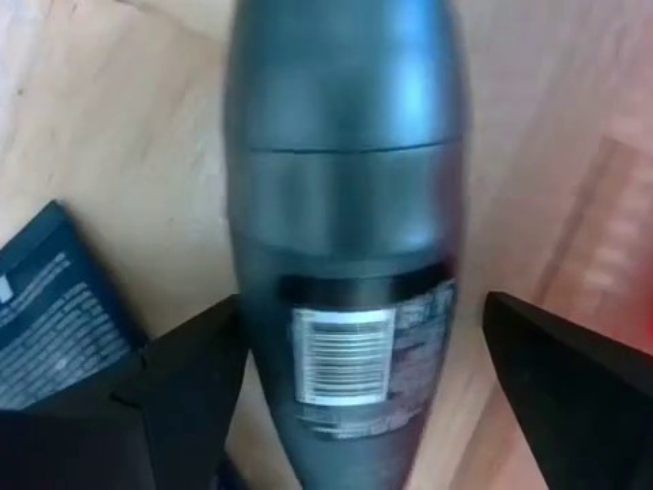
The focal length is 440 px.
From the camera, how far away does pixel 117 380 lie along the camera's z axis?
2.59 inches

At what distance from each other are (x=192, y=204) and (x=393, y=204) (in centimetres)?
5.2

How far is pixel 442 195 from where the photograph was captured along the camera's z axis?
0.286 ft

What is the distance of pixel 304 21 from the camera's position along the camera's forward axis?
73 millimetres

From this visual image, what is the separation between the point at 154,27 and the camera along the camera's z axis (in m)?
0.101

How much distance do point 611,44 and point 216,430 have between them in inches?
4.83

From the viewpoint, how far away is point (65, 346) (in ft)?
0.327

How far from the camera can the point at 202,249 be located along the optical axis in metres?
0.108

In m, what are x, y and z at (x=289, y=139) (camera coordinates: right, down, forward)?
(-0.006, -0.018, 0.076)

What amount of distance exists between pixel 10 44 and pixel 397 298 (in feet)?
0.341

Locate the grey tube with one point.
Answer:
[344,233]

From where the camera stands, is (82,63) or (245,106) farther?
(82,63)

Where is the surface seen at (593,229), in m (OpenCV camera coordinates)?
(0.066, -0.004, 0.108)

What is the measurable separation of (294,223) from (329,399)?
0.035 metres

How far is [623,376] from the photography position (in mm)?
64

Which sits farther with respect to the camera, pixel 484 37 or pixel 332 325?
pixel 484 37

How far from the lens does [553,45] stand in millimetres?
102

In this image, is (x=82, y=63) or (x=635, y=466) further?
(x=82, y=63)
